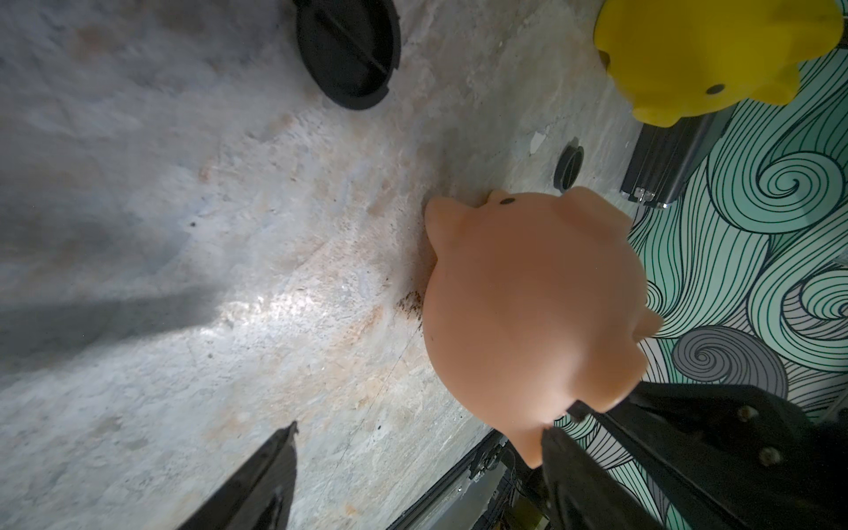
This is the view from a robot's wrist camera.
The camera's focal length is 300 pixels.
Which direction, left or right, must x grow across the image so that the yellow piggy bank at column 696, row 56 gets a larger x than the peach piggy bank at column 537, row 315?

right

In this photo, which way should my eyes move to go from the peach piggy bank at column 537, row 315 to the yellow piggy bank at column 696, row 56, right or left?

right

